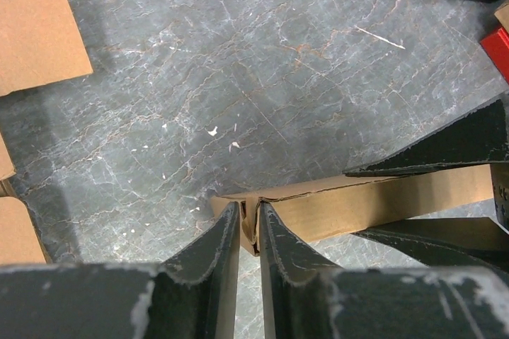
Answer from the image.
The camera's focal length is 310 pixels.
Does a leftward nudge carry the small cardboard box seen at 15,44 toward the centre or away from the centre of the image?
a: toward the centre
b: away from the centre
b: away from the centre
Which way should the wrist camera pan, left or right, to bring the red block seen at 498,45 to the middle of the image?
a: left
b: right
b: right
